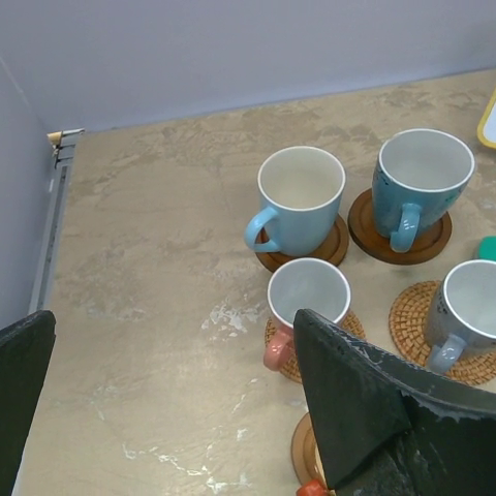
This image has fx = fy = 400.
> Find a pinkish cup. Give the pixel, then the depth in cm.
x=308, y=292, 39.0 cm
